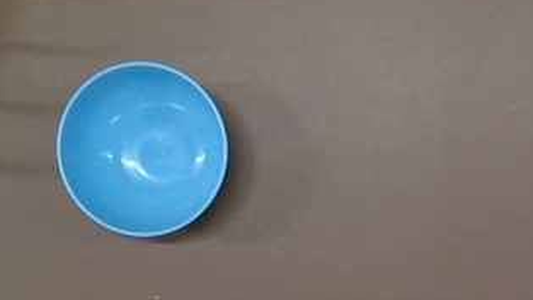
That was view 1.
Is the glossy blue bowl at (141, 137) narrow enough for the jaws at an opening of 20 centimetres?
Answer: yes
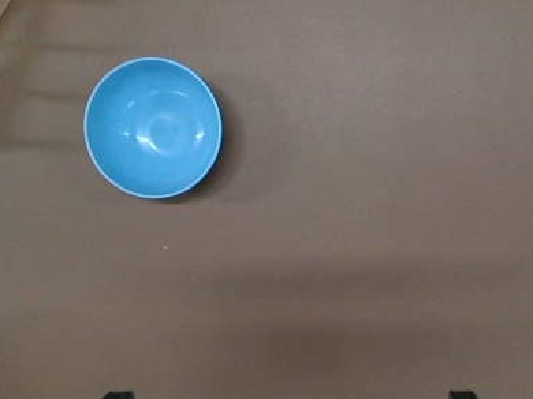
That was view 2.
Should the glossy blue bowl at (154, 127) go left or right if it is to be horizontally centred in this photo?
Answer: right
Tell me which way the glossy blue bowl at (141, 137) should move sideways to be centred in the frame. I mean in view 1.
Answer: right
